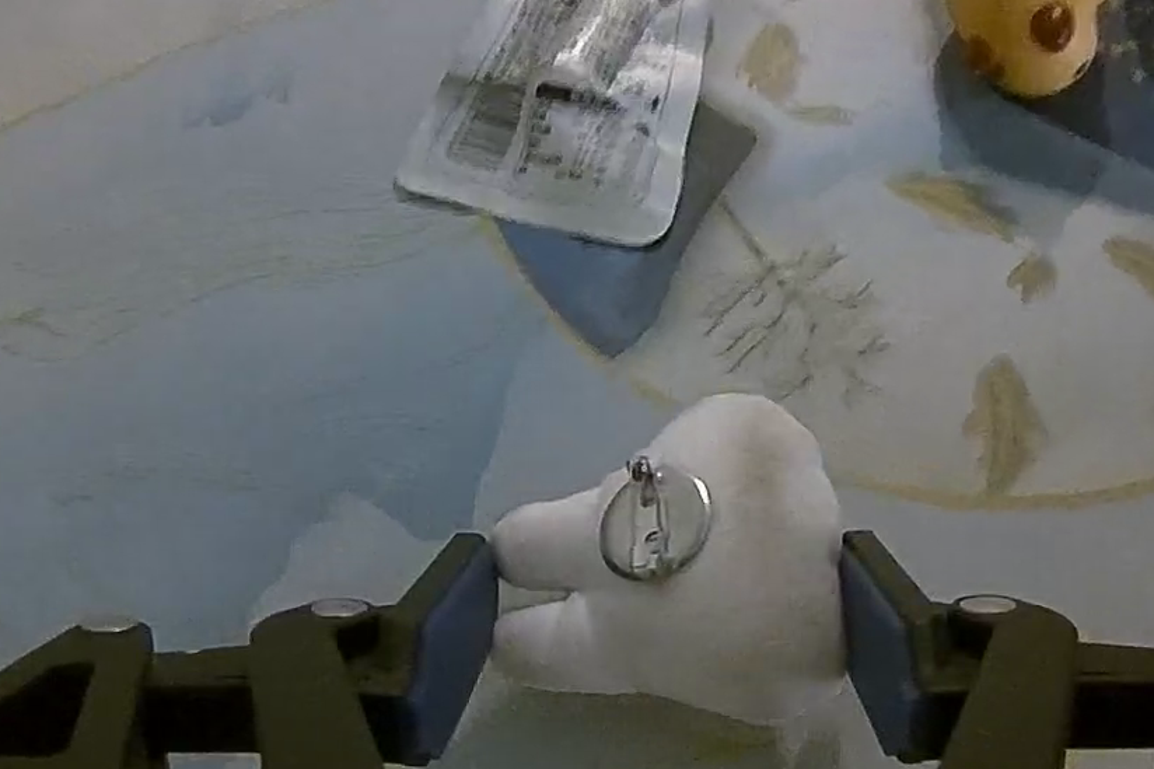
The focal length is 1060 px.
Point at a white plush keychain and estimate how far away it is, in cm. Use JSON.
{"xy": [692, 570], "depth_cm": 14.3}
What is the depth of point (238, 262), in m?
0.244
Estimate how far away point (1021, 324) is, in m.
0.229
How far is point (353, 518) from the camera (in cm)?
19.7
